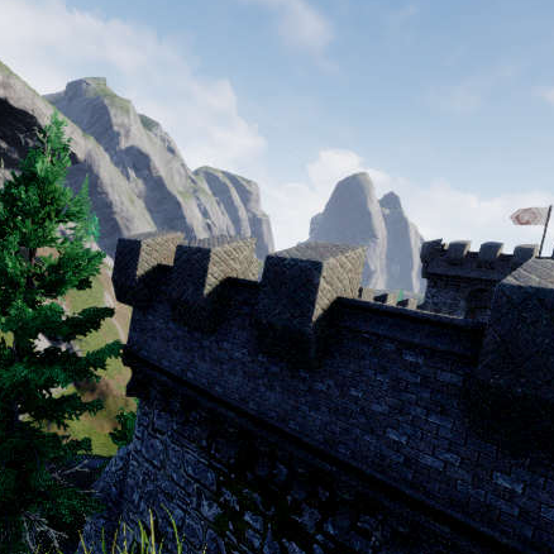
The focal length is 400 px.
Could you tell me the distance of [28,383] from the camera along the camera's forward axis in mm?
8872

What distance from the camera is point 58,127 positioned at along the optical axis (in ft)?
33.6

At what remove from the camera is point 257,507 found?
799 centimetres

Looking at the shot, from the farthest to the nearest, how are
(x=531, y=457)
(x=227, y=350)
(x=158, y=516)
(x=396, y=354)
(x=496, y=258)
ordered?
(x=496, y=258), (x=158, y=516), (x=227, y=350), (x=396, y=354), (x=531, y=457)

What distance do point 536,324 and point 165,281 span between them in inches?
331

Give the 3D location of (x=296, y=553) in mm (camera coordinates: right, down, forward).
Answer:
(373, 5252, 7154)

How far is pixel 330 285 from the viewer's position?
6.76 metres

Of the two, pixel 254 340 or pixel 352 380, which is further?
pixel 254 340

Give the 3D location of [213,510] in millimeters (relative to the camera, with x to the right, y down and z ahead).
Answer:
(-1473, 5411, 8877)

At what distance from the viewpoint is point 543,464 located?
14.7 feet

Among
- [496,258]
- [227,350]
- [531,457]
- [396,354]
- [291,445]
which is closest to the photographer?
[531,457]

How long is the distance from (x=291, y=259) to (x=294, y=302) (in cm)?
75

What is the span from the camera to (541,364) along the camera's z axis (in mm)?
4252

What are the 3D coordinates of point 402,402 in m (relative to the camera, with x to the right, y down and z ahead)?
(1.86, 1.88, 5.76)

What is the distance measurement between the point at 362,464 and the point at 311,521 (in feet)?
6.71

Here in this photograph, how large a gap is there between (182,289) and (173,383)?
2.55 meters

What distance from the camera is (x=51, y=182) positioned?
991cm

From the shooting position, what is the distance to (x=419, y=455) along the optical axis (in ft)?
17.9

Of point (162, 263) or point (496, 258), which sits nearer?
point (162, 263)

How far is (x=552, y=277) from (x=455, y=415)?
210 cm

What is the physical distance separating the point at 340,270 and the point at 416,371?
212cm

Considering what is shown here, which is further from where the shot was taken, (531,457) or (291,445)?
(291,445)

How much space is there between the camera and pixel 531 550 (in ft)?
14.2
